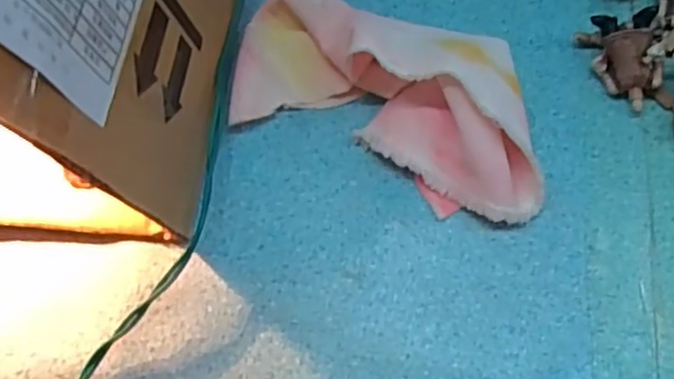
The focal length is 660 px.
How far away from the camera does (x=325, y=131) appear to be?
1.351 ft

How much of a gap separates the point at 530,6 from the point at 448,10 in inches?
2.16

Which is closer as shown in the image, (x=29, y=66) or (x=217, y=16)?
(x=29, y=66)

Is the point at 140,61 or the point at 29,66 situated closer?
the point at 29,66

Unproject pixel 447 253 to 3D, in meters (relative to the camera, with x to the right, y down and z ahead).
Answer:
(0.064, 0.036, 0.370)

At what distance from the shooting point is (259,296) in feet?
1.253

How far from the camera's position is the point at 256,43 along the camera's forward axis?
1.404 ft

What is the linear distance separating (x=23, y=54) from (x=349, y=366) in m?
0.216

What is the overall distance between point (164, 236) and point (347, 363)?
12.8 cm

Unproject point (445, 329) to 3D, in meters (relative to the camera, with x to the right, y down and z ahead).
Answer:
(0.060, 0.077, 0.356)

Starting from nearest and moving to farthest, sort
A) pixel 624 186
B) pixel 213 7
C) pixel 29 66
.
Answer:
pixel 29 66 → pixel 624 186 → pixel 213 7

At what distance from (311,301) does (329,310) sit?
0.012 metres

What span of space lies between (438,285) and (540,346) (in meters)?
0.064

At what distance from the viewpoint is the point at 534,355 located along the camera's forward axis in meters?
0.342

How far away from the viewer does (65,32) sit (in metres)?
0.271

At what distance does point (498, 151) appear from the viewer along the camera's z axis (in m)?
0.358

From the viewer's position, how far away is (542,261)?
359mm

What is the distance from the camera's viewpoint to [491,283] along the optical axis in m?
0.360

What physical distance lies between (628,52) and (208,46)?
9.82 inches

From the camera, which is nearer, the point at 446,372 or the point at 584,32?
the point at 446,372

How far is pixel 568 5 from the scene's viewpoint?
415 mm

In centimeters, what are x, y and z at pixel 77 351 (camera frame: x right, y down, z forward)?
(-13.9, 8.8, 38.4)

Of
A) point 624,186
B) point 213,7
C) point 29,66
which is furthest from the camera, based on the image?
point 213,7
